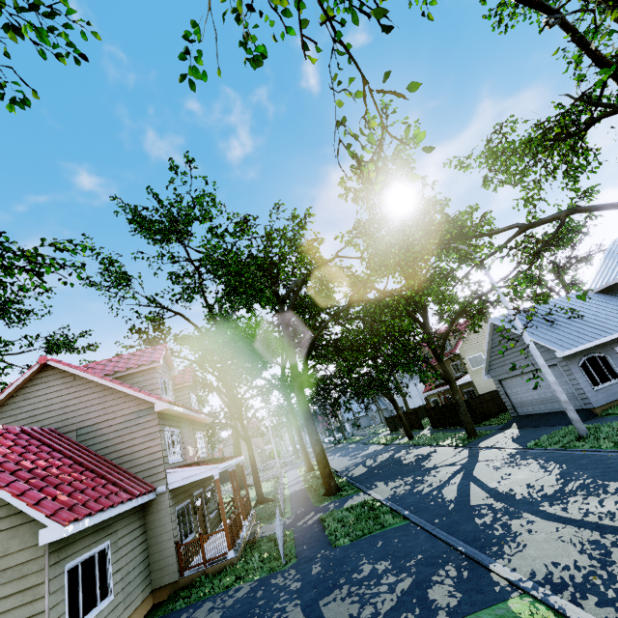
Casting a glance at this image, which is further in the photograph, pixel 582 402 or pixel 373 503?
pixel 582 402

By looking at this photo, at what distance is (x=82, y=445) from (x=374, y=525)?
1129 cm

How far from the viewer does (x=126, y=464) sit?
11.8m

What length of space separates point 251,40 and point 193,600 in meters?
14.1

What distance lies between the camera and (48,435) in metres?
11.3

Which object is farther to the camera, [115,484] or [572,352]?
[572,352]

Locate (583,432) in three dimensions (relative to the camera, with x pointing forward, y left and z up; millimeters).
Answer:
(12688, -11280, -5055)

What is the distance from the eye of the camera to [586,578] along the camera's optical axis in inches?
212

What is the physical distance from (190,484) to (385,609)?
11.0 metres

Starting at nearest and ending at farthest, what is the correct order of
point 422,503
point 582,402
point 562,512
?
point 562,512 → point 422,503 → point 582,402

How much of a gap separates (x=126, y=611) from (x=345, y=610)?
6.78 meters

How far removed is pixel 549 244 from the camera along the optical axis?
16188mm

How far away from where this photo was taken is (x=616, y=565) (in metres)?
5.45

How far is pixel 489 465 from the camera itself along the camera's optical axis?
13633 mm

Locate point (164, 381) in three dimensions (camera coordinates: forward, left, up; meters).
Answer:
(14.62, 6.83, -3.45)

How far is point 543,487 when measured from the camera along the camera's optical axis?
959cm

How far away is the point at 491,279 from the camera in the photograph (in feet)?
50.4

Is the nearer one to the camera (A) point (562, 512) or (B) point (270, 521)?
(A) point (562, 512)

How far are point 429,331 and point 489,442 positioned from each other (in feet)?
27.3

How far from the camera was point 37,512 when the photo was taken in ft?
22.3

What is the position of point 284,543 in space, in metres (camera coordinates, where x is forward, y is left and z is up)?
(12.20, 0.97, -9.24)

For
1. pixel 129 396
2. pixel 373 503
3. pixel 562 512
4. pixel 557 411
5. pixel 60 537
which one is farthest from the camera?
pixel 557 411

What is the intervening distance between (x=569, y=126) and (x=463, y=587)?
13.3 m
